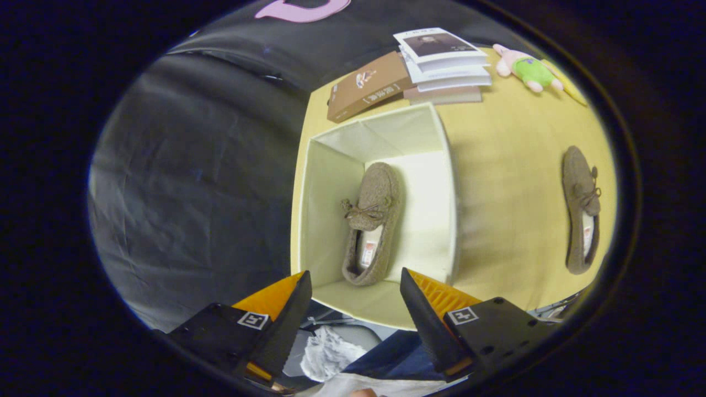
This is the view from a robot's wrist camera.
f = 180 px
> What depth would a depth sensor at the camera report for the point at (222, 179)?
roughly 0.493 metres
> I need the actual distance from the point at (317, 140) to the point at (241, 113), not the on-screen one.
roughly 0.540 metres
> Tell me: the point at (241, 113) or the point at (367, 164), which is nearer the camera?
the point at (367, 164)
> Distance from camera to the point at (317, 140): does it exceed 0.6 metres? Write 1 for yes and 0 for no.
0
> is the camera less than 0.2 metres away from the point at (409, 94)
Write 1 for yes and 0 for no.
0
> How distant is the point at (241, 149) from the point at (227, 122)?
roughly 0.149 metres
